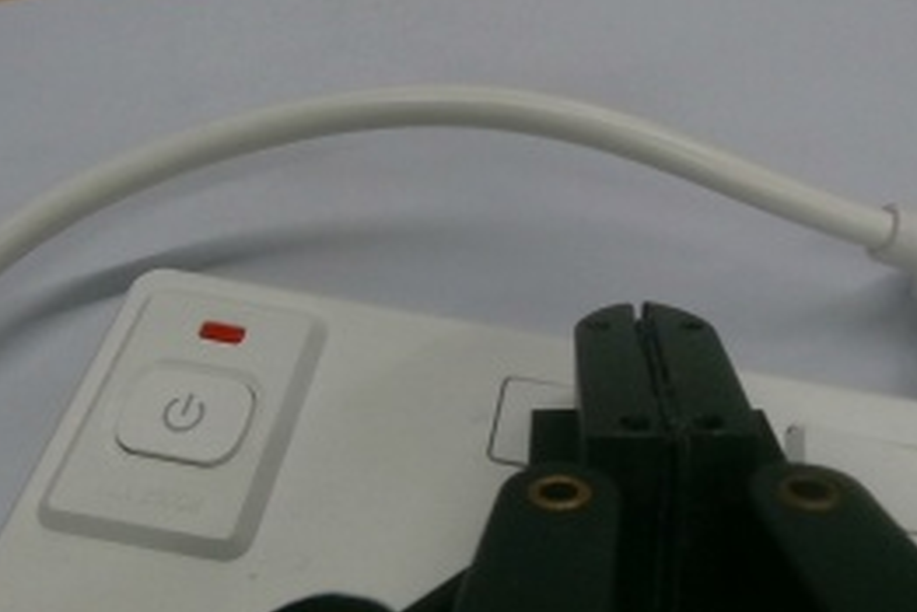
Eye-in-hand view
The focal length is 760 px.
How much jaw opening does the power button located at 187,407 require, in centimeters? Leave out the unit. 1.8
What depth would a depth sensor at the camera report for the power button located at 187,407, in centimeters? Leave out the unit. 10.9
